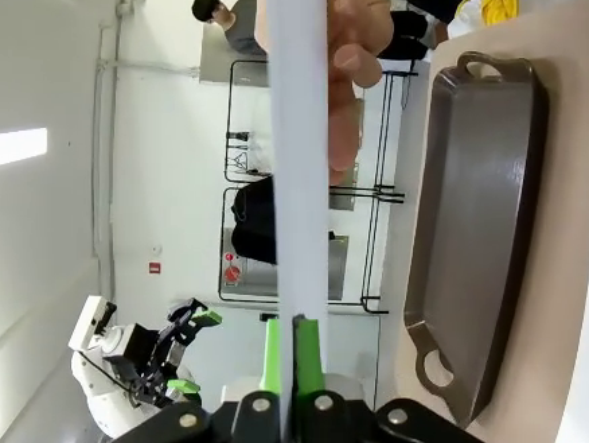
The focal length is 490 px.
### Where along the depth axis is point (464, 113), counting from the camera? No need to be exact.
0.6 meters.

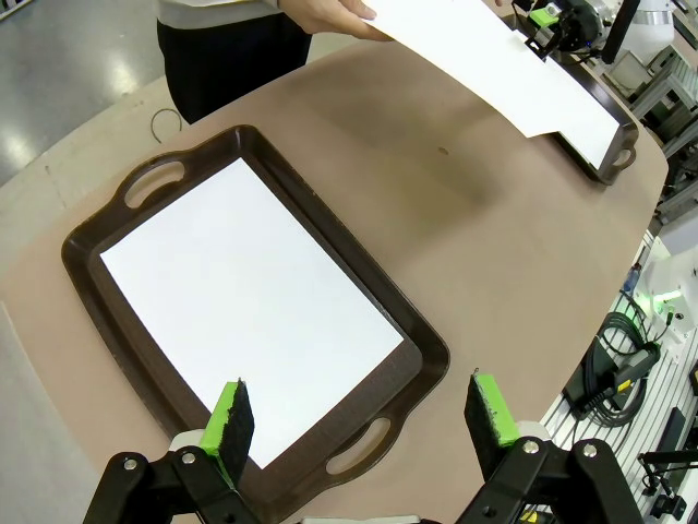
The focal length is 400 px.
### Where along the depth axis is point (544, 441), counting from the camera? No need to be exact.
0.1 meters.

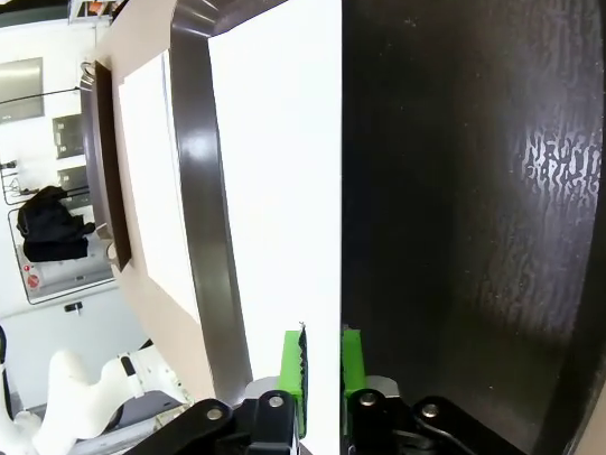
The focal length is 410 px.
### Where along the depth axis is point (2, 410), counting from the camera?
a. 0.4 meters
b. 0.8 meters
b

